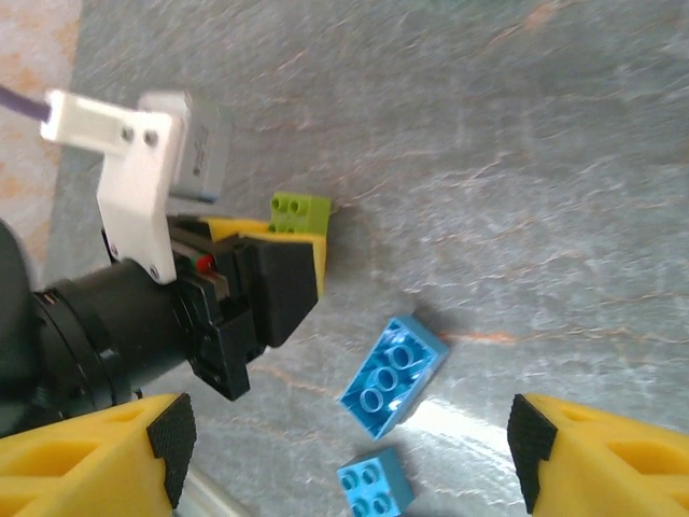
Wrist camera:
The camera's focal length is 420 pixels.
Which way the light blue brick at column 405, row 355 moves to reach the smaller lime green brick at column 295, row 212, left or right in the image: left.
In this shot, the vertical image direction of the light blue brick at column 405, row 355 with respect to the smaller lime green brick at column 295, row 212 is down.
